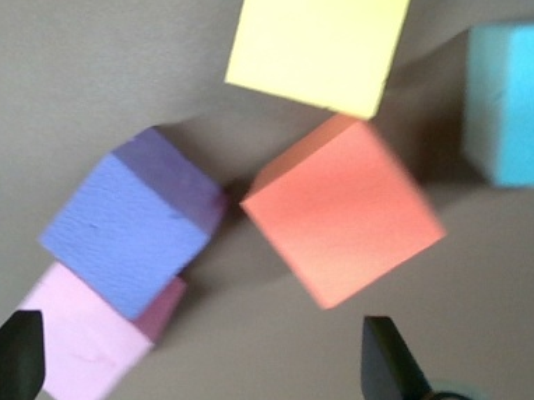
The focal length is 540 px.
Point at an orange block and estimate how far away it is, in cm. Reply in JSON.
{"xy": [337, 203], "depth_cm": 22.4}
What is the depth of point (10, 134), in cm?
31.0
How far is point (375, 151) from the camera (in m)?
0.22
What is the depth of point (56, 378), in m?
0.27
